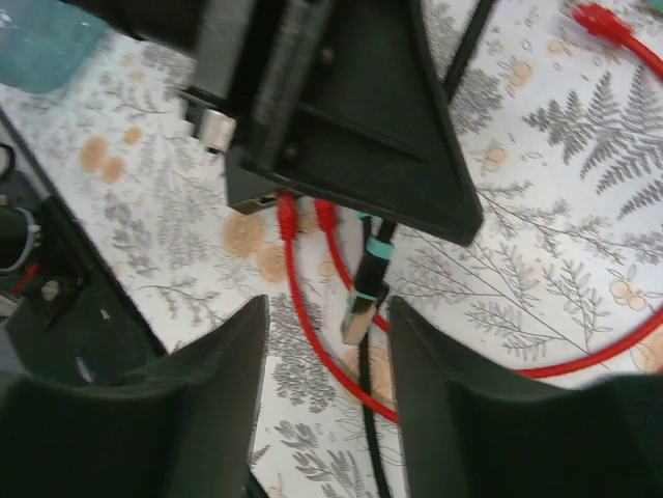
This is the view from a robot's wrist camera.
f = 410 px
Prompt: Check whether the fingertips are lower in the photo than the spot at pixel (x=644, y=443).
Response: no

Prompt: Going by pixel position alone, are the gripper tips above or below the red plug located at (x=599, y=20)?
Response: below

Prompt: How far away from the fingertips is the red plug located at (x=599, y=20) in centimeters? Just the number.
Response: 23.6

